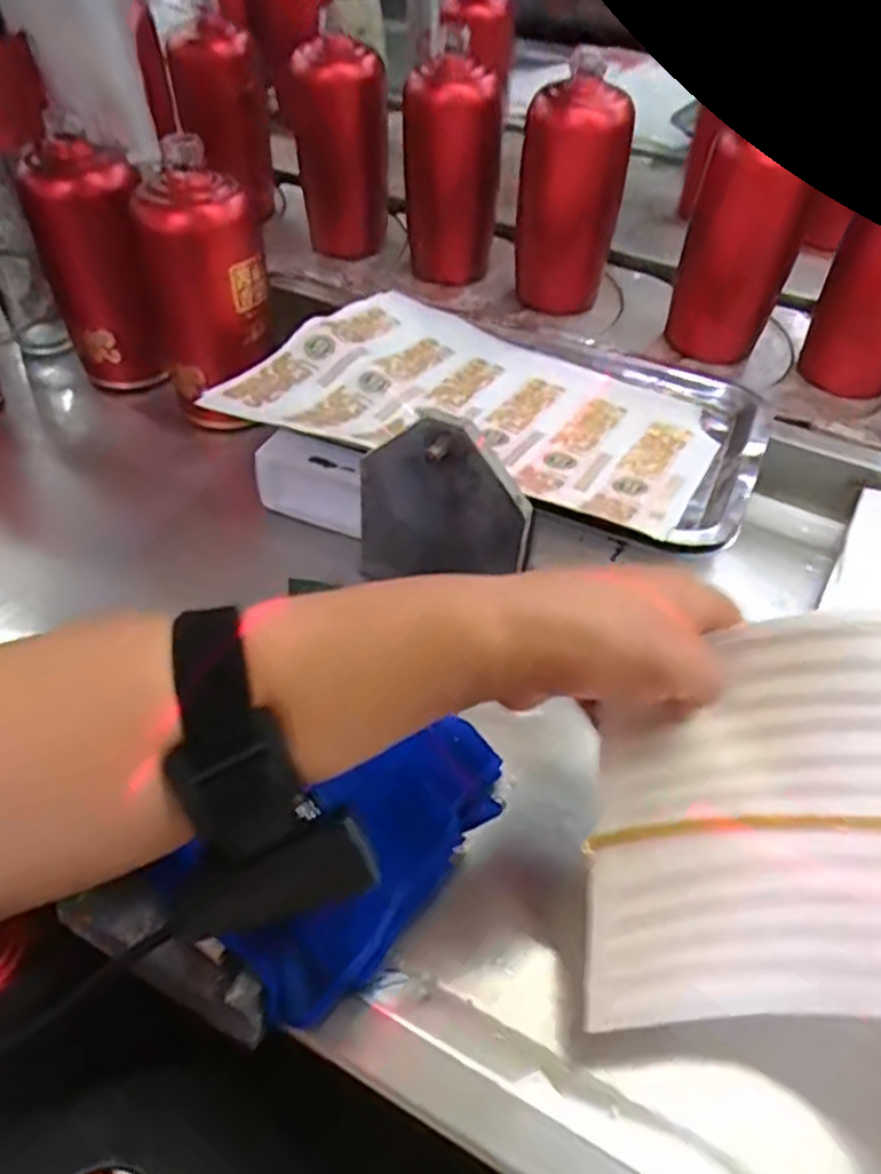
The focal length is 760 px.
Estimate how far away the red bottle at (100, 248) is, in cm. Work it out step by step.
Endpoints: (61, 134), (147, 388)
Physical size ≈ 20.0 cm
Size in the image = sqrt((147 - 61)^2 + (388 - 134)^2) = 268 px
Distance = focal length * physical size / size in the image = 760 * 20.0 / 268 = 56.7 cm
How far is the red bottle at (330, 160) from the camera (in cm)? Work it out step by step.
Endpoints: (334, 33), (342, 260)
Physical size ≈ 21.0 cm
Size in the image = sqrt((342 - 334)^2 + (260 - 33)^2) = 227 px
Distance = focal length * physical size / size in the image = 760 * 21.0 / 227 = 70.3 cm
